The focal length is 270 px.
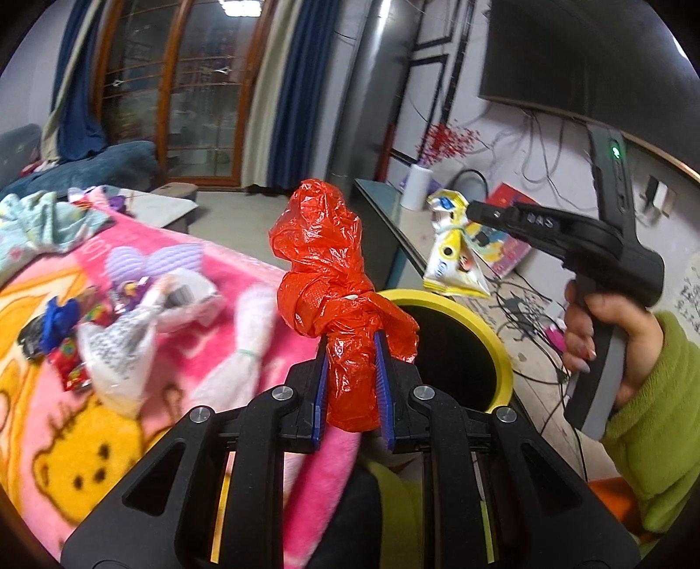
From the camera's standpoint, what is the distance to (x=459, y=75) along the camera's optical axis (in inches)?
40.82

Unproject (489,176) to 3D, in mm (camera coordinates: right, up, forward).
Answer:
(576, 422, 945)

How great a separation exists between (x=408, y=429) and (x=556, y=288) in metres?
0.893

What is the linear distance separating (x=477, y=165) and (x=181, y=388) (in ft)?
4.037

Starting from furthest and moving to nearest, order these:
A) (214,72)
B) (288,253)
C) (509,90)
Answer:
1. (214,72)
2. (509,90)
3. (288,253)

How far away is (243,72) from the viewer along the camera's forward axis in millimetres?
1629

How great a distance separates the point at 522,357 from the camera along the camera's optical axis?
48.5cm

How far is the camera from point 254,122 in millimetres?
1643

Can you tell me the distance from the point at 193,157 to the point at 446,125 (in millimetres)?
2085

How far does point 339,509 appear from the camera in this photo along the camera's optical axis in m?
0.175

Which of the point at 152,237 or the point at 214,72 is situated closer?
the point at 152,237

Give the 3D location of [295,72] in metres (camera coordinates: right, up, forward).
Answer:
(-0.387, 1.462, 1.465)

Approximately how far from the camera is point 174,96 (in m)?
1.550

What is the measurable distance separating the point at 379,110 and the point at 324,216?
182.2cm

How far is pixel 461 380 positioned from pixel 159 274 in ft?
1.581

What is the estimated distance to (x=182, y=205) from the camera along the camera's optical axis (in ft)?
2.549

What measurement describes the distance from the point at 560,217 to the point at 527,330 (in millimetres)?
578

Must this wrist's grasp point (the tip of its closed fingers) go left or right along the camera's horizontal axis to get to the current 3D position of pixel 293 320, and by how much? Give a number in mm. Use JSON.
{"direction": "left", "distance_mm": 27}

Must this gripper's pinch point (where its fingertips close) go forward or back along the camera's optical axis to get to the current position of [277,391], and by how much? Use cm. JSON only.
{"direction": "back", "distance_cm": 5.3}

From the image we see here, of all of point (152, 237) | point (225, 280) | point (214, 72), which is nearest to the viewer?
point (225, 280)

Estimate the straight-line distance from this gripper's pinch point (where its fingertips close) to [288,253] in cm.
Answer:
6.1

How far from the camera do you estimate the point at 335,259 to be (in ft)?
0.461

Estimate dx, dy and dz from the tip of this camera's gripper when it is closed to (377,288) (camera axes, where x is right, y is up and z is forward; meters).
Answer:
(0.109, -0.002, 0.934)

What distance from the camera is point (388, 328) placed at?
129 mm

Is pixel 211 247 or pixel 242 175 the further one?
pixel 242 175

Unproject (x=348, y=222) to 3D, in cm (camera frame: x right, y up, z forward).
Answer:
(-0.1, 3.3, 15.6)

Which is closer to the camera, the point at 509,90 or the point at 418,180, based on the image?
the point at 509,90
